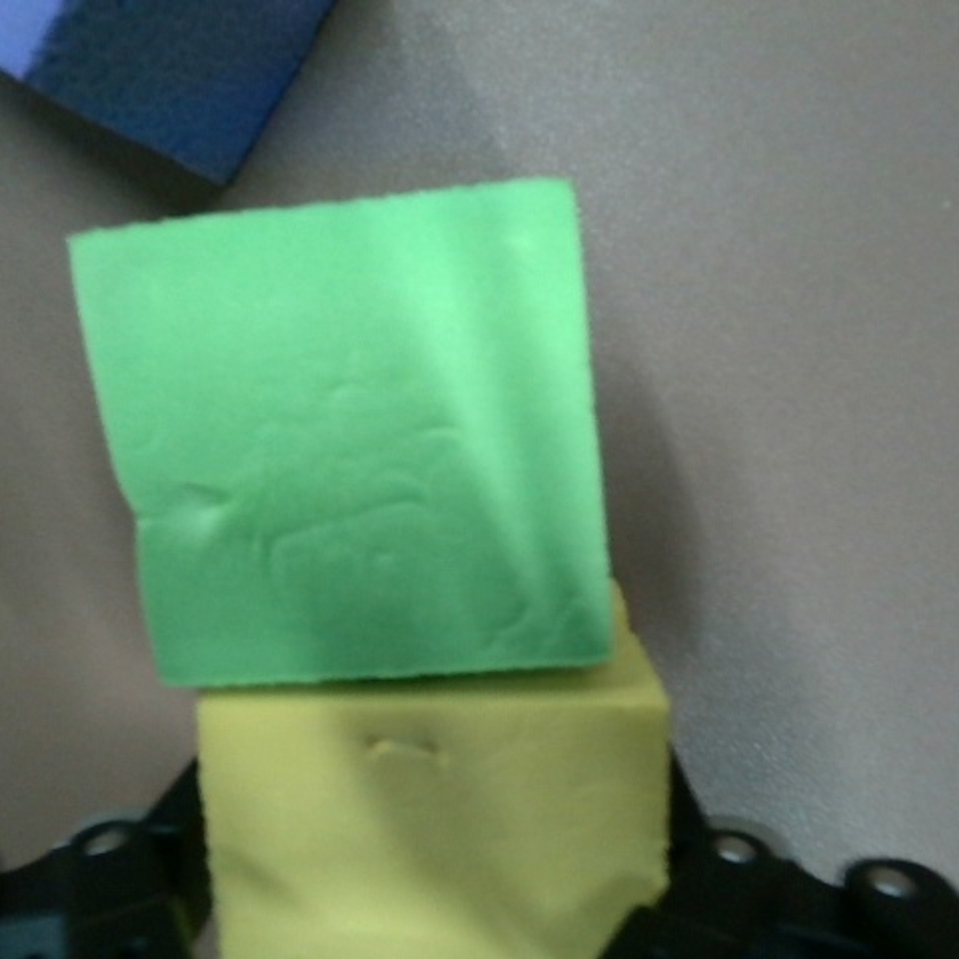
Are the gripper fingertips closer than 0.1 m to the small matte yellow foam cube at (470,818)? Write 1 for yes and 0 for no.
1
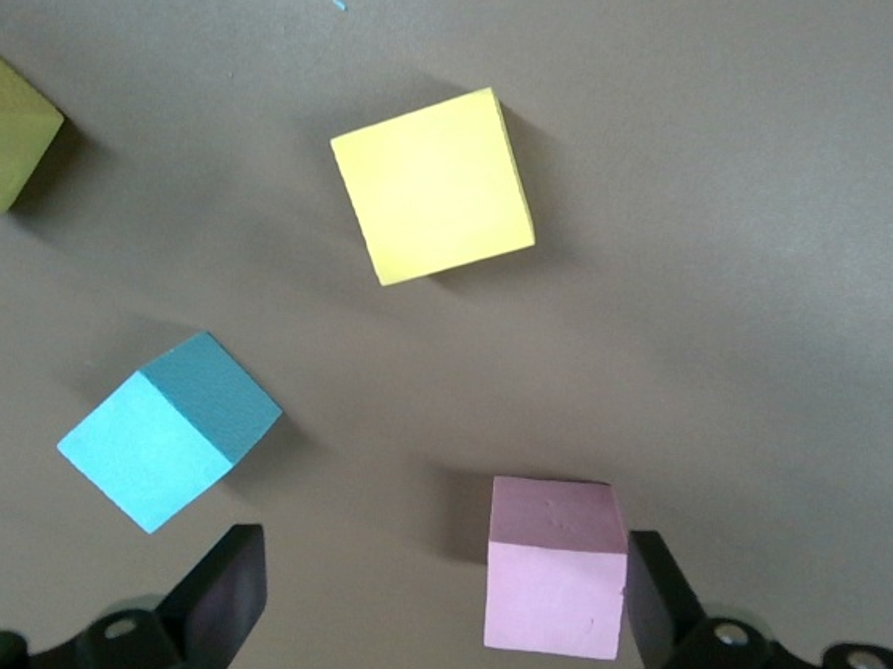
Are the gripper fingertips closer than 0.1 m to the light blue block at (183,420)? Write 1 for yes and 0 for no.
0
